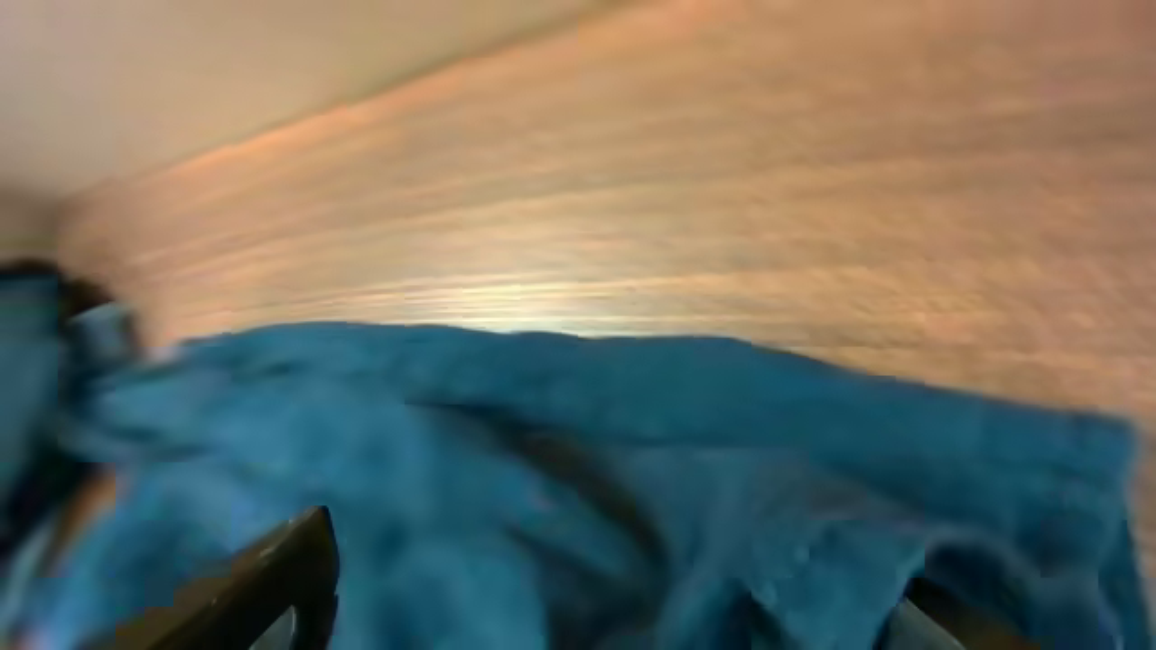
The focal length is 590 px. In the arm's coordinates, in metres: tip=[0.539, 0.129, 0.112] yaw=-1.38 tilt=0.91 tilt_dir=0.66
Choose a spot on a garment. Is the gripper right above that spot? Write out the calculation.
Garment: at (683, 490)
Spot straight below the gripper: (746, 539)
Offset right in the image ≈ -0.021 m
Offset up in the image ≈ 0.016 m
Image right, in the arm's axes = (cos(yaw), sin(yaw)) = (cos(-1.38), sin(-1.38)) = (0.190, -0.982)
Image up, in the arm's axes = (-sin(yaw), cos(yaw)) = (0.982, 0.190)
Move = offset right × image right + offset up × image up = -0.021 × (0.190, -0.982) + 0.016 × (0.982, 0.190) = (0.012, 0.024) m
Target = tip + move = (0.539, 0.129) + (0.012, 0.024) = (0.551, 0.153) m
Length of the move = √(0.012² + 0.024²) = 0.027 m
Lined up (within 0.02 m)? 0.027 ≥ 0.02, so no
